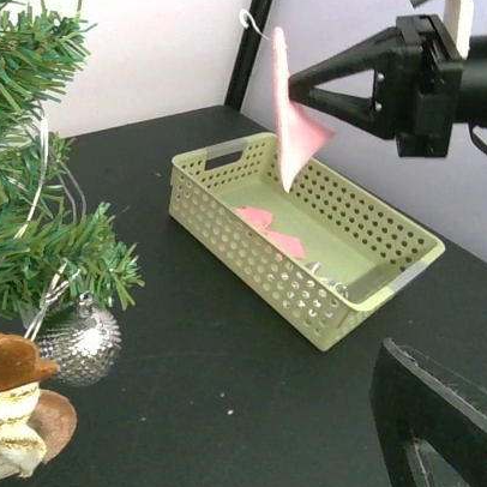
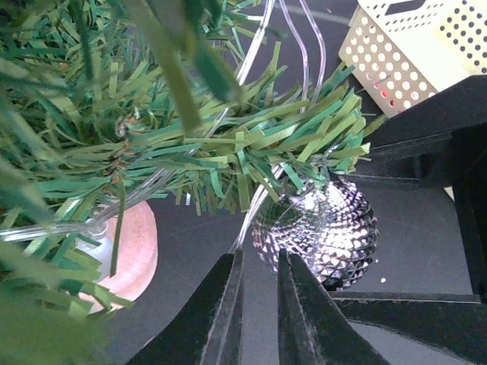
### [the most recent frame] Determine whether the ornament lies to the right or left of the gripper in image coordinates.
Right.

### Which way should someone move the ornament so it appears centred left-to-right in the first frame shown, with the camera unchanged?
Right.

